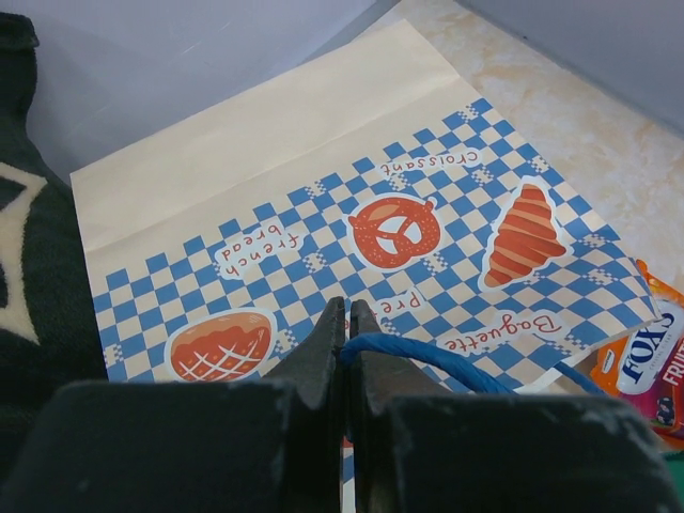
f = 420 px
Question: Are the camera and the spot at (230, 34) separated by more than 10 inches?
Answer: Yes.

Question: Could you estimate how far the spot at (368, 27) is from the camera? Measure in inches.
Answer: 21.0

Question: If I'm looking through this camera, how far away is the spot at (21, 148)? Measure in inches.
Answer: 11.3

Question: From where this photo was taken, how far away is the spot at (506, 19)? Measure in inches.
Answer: 21.2

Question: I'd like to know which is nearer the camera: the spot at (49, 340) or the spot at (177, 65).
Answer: spot at (49, 340)

